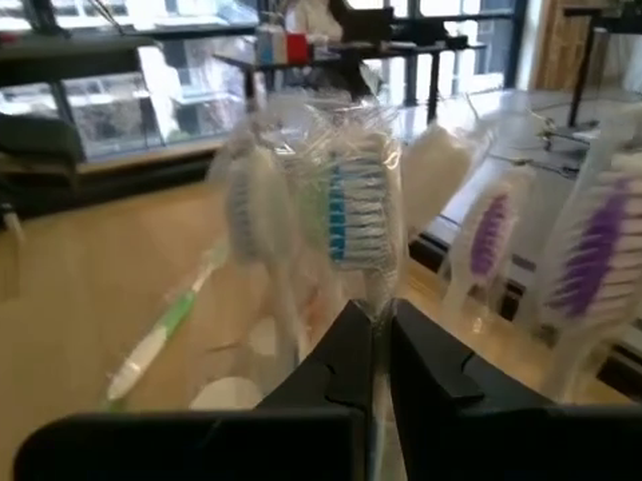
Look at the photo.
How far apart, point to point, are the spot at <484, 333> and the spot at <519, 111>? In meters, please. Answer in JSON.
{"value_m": 4.029}

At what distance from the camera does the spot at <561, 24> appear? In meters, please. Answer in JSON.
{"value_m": 3.872}

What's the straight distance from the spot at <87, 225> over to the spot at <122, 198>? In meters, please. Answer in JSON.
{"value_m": 0.072}

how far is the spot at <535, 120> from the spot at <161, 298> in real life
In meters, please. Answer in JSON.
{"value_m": 3.855}

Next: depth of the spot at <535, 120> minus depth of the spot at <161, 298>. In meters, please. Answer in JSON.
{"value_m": 3.170}

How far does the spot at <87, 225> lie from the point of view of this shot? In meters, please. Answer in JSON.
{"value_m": 0.473}

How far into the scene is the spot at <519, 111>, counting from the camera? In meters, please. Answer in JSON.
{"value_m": 3.762}

